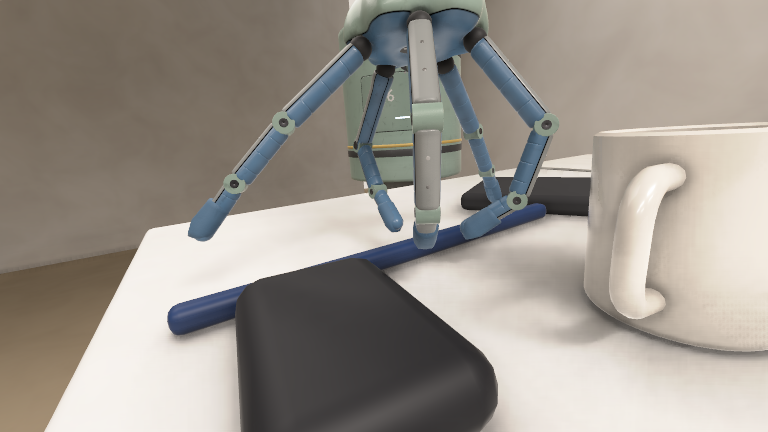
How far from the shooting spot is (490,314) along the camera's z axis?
173 millimetres

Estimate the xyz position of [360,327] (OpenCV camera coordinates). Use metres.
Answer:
(-0.009, 0.041, 0.117)

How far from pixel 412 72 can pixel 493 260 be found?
0.152 meters

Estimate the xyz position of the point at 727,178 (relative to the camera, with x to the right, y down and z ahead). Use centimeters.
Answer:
(12.5, -1.4, 11.7)

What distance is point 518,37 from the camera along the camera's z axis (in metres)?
1.781

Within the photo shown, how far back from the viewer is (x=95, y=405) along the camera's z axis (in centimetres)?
12.9

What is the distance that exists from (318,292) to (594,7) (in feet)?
6.221

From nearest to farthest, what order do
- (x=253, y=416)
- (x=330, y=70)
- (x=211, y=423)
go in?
(x=253, y=416) < (x=211, y=423) < (x=330, y=70)

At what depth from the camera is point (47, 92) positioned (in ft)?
8.065

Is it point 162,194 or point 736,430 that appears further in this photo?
point 162,194

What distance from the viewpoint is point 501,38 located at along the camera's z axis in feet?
6.143

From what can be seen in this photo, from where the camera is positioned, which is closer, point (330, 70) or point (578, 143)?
point (330, 70)

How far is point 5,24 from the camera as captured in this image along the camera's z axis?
2292mm

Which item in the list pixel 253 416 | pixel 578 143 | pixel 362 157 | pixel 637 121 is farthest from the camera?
pixel 578 143

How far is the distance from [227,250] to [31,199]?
11.276ft

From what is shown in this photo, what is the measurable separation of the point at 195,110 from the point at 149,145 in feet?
1.644

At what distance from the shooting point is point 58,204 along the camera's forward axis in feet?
8.540

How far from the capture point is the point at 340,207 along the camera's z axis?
1.514 feet

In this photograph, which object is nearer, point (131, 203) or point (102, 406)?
point (102, 406)

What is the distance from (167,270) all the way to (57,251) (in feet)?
11.426

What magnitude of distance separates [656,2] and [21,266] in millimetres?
4361

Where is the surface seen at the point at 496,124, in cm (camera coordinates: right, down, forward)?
(70.8, -57.6, 201.2)

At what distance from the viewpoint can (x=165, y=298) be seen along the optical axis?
217mm
